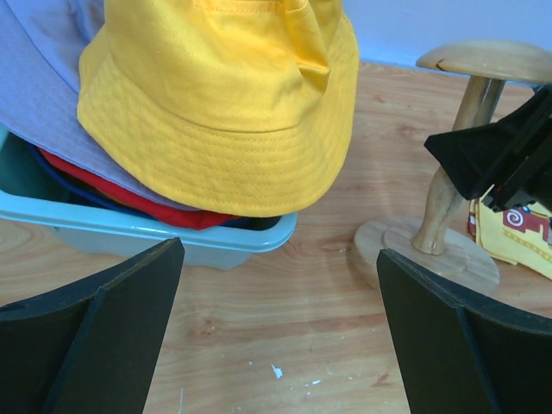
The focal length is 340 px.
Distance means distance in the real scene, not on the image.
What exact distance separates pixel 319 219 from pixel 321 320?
12.4cm

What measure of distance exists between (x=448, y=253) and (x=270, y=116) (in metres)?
0.278

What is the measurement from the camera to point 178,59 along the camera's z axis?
0.154 metres

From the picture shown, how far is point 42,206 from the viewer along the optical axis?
20.9 cm

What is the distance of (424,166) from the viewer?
522mm

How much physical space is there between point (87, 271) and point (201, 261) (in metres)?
0.114

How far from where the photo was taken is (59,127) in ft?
0.661

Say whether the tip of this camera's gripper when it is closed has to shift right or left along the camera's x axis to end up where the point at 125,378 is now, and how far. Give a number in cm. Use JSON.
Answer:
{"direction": "left", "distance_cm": 4.5}

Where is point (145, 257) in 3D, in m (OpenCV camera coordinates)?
(-0.048, 0.017, 0.120)

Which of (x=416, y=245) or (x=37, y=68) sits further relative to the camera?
(x=416, y=245)

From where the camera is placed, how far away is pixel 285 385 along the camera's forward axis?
0.333 meters

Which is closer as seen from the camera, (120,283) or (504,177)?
(120,283)

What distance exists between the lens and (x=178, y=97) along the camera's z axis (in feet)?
0.547

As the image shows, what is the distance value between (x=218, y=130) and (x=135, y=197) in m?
0.071

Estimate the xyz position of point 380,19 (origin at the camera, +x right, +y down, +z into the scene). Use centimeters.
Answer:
(16.9, -32.4, 56.6)

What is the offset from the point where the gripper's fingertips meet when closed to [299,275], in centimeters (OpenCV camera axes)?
(2.2, 5.7, 24.0)

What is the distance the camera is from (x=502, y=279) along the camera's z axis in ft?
1.523

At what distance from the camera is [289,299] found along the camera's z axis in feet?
1.224

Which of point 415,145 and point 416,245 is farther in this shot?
point 415,145

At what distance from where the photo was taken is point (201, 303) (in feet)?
1.141

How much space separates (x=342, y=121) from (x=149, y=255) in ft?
0.646

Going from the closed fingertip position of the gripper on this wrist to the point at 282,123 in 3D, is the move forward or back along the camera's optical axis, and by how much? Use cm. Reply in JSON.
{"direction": "forward", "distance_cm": 4.6}

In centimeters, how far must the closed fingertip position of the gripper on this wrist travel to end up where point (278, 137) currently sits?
7.5

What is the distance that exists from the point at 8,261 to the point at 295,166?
0.301 meters

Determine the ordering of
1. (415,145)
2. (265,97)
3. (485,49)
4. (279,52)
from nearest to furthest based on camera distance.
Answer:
(265,97) < (279,52) < (485,49) < (415,145)

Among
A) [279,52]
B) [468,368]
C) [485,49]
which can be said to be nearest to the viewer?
[468,368]

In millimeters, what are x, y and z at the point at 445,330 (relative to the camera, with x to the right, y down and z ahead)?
(44, 32, 89)
